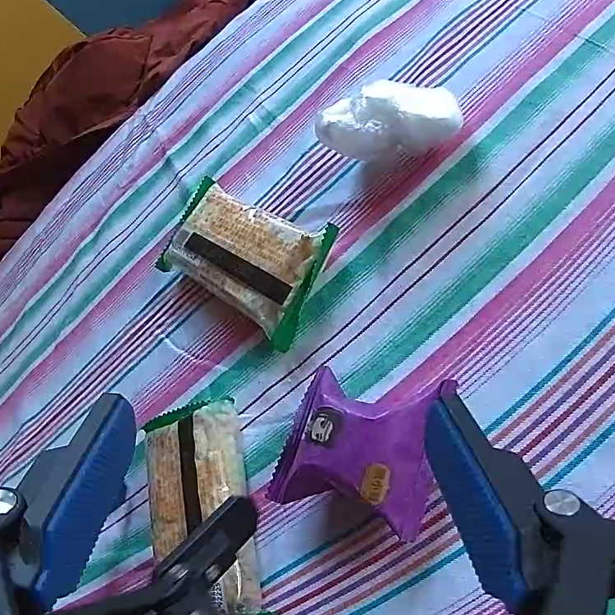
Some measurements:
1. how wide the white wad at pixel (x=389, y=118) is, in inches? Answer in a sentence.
Side to side, the width of the white wad at pixel (x=389, y=118) is about 1.5 inches.
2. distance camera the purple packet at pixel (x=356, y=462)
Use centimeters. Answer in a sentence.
From the viewpoint of this photo, the purple packet at pixel (x=356, y=462) is 15.8 centimeters away.
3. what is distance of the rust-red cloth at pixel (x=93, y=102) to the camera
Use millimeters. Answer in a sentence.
In this image, the depth of the rust-red cloth at pixel (x=93, y=102) is roughly 514 millimeters.
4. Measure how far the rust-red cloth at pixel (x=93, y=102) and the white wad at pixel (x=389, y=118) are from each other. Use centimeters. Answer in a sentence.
The straight-line distance between the rust-red cloth at pixel (x=93, y=102) and the white wad at pixel (x=389, y=118) is 40.6 centimeters.
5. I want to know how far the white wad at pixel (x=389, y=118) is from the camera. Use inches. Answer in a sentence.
From the viewpoint of this photo, the white wad at pixel (x=389, y=118) is 8.6 inches away.
